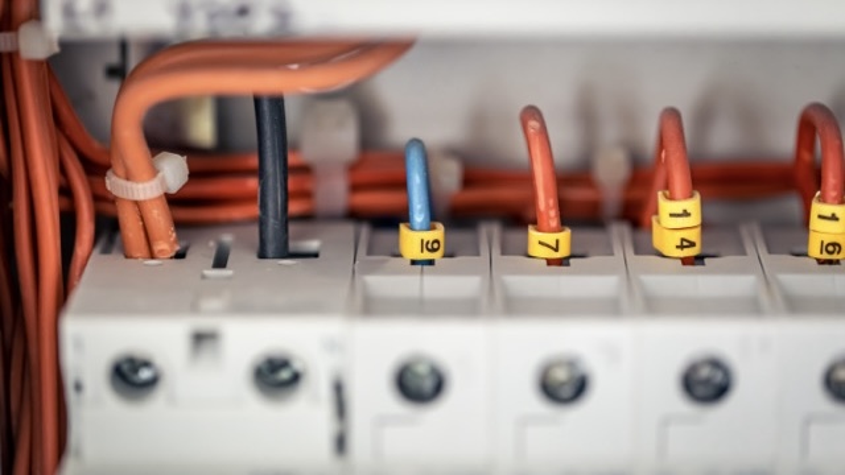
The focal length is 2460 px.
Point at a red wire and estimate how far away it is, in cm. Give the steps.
Location: (541, 173)
Opposite edges: (531, 106), (556, 264)
Span in the image = √((556 - 531)² + (264 - 106)²) = 160 px
Physical span ≈ 2.0 cm
Depth = focal length × physical span / span in the image = 2460 × 2.0 / 160 = 30.8 cm
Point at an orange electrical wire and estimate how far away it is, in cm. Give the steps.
Location: (207, 83)
Opposite edges: (118, 199), (408, 44)
Span in the image = √((408 - 118)² + (199 - 44)²) = 329 px
Physical span ≈ 4.0 cm
Depth = focal length × physical span / span in the image = 2460 × 4.0 / 329 = 29.9 cm
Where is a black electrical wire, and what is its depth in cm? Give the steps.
Location: (272, 177)
Opposite edges: (271, 96), (273, 257)
Span in the image = √((273 - 271)² + (257 - 96)²) = 161 px
Physical span ≈ 2.0 cm
Depth = focal length × physical span / span in the image = 2460 × 2.0 / 161 = 30.6 cm
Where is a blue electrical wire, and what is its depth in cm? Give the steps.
Location: (417, 189)
Opposite edges: (413, 139), (424, 264)
Span in the image = √((424 - 413)² + (264 - 139)²) = 125 px
Physical span ≈ 1.6 cm
Depth = focal length × physical span / span in the image = 2460 × 1.6 / 125 = 31.5 cm
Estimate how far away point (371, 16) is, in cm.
28.7
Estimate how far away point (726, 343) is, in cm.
29.1
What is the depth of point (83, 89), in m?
0.338
